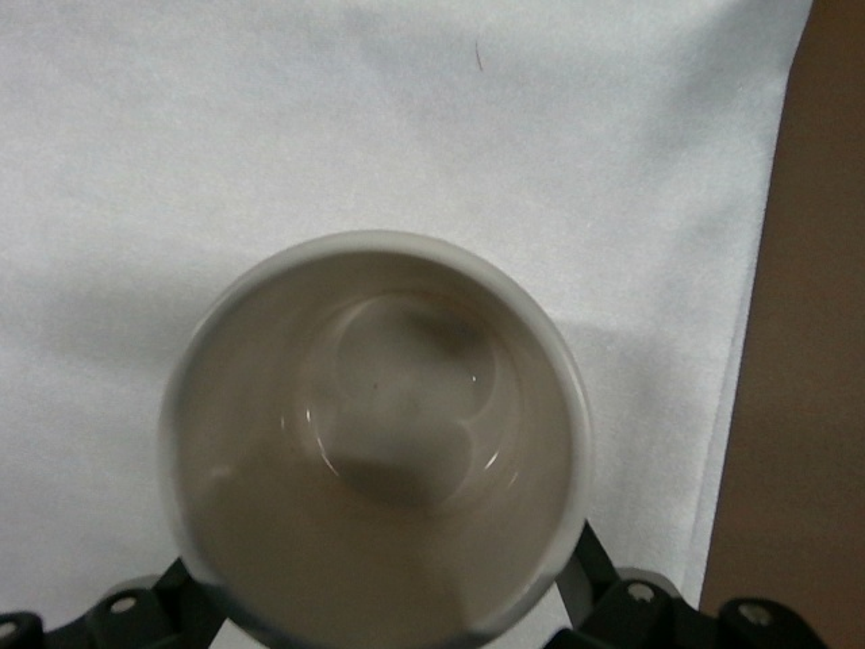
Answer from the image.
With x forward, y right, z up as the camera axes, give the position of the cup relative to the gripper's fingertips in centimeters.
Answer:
(2.6, -1.1, 1.7)
